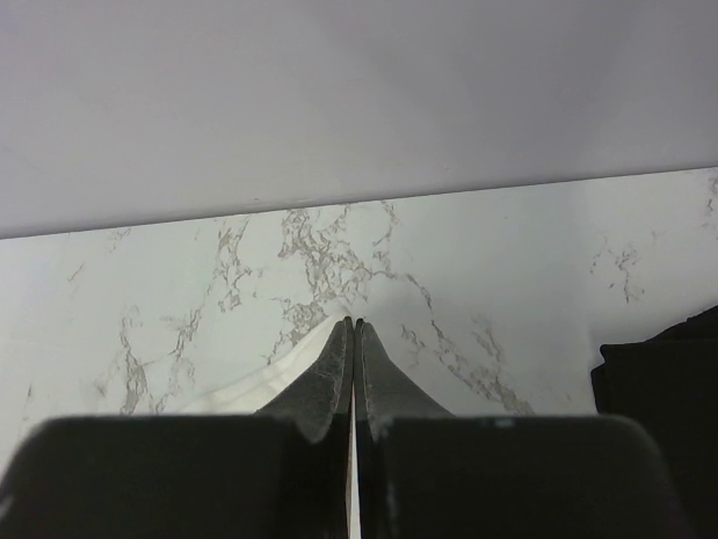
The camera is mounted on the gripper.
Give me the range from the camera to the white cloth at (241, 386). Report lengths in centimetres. 19.7 centimetres
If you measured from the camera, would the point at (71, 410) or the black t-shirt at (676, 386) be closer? the black t-shirt at (676, 386)
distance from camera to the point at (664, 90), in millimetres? 126 millimetres
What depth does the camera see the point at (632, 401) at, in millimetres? 134 millimetres
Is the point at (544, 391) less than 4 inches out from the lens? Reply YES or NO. NO
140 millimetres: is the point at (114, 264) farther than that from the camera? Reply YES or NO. YES
